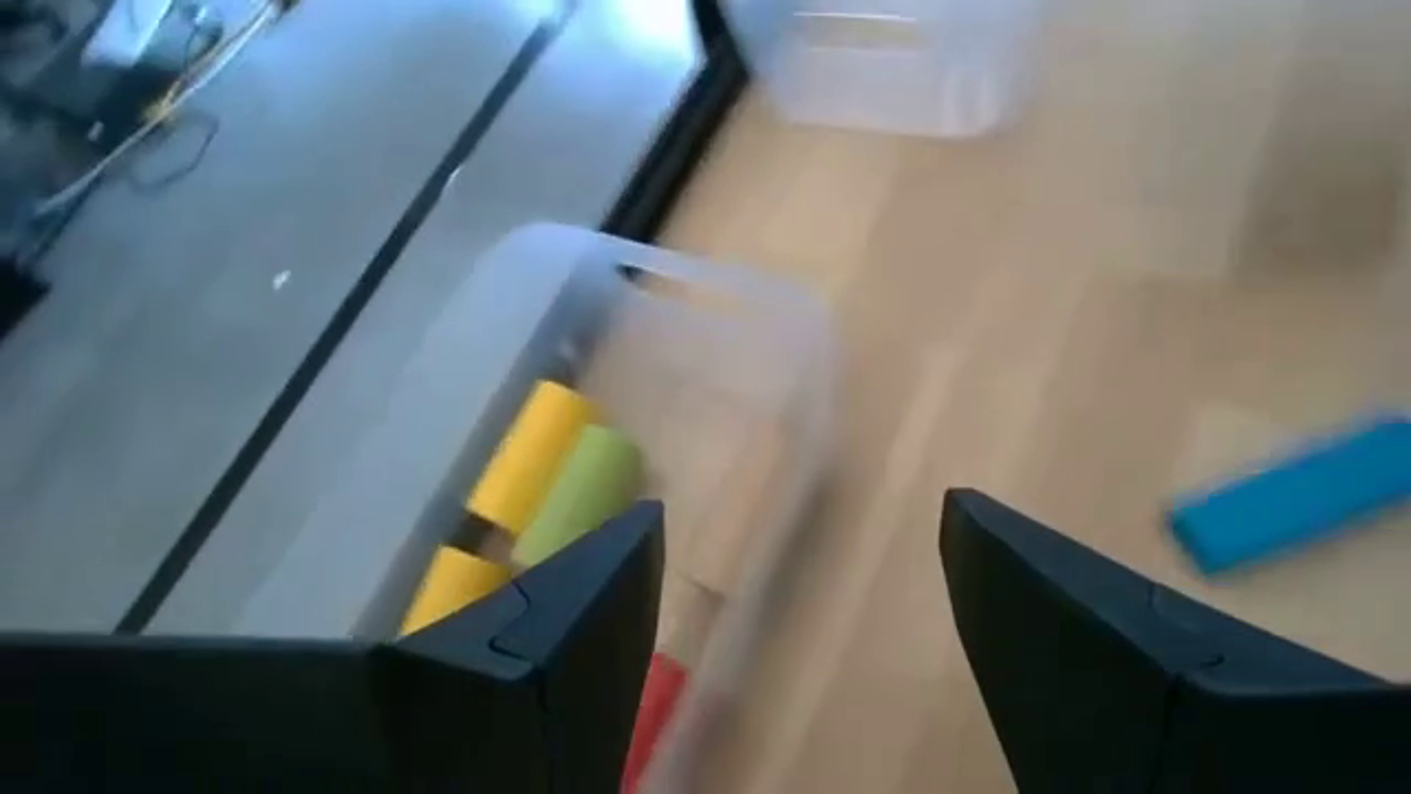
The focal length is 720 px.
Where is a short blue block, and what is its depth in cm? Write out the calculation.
Pixel: (1282, 508)
Edges: (1284, 461), (1318, 537)
Size in the image = sqrt((1318 - 1284)**2 + (537 - 461)**2) = 83 px
Actual size ~ 2.5 cm
Distance from the camera = focal length * actual size / size in the image = 720 * 2.5 / 83 = 21.7 cm
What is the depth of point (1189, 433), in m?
0.252
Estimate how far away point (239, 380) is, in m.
1.665
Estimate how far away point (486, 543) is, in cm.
28.9
